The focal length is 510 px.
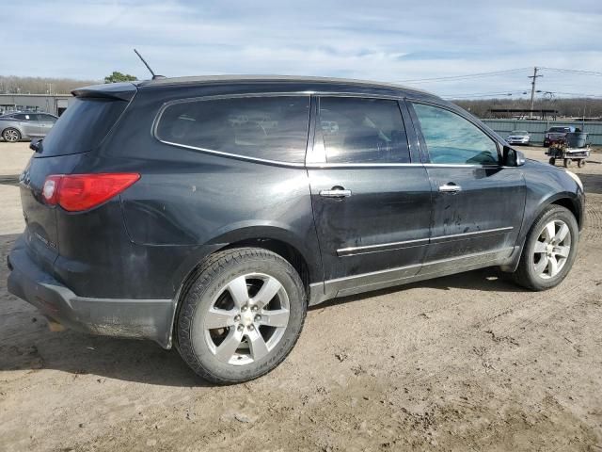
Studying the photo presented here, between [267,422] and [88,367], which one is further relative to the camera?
[88,367]

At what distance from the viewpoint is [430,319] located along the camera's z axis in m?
4.02

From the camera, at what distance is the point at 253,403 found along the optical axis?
2.88 m

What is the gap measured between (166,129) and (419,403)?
2.09 metres

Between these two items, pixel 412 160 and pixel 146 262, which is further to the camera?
pixel 412 160

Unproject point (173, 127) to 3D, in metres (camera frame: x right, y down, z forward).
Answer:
(-0.71, -0.55, 2.86)

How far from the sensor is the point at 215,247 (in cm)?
284

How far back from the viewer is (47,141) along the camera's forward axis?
3.18 meters

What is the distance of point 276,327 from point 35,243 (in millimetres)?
1504

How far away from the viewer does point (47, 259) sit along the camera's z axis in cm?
283

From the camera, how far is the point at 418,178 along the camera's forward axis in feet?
12.1

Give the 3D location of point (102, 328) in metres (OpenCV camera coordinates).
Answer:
(-1.07, 0.55, 2.77)

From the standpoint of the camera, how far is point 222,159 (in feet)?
9.58

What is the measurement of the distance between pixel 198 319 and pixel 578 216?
3847mm

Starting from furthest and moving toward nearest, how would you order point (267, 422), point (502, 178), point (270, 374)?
point (502, 178), point (270, 374), point (267, 422)

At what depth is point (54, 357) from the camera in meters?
3.34

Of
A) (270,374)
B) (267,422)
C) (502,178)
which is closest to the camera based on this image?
(267,422)

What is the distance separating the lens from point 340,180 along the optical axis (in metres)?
3.29

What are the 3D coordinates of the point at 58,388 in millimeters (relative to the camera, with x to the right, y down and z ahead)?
(-1412, 946, 2984)

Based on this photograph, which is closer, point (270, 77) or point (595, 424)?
point (595, 424)

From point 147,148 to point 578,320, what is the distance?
347 cm

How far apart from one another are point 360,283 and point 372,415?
103 centimetres

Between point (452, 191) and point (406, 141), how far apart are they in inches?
20.5
